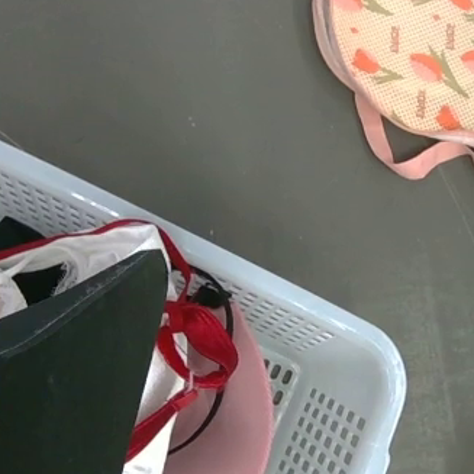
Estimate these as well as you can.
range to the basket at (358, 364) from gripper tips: 8.4 in.
